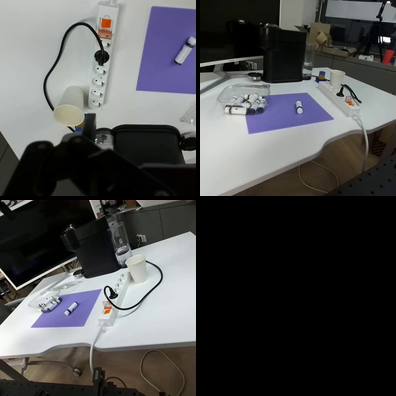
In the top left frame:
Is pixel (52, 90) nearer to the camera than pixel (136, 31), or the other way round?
Pixel (136, 31)

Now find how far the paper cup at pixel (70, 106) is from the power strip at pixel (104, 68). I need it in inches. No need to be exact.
6 inches

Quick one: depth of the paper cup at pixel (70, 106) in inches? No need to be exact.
22 inches

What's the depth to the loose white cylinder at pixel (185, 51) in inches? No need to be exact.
20 inches

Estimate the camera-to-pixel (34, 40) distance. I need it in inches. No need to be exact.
22 inches

